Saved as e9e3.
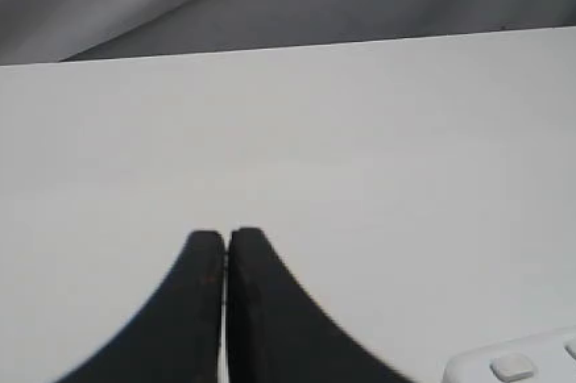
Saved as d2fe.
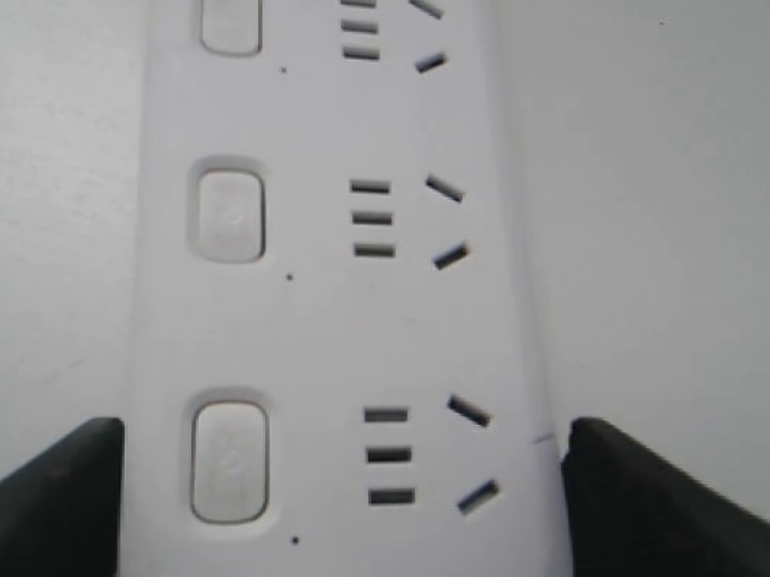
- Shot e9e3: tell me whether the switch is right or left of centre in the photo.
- right
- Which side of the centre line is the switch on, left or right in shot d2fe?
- left
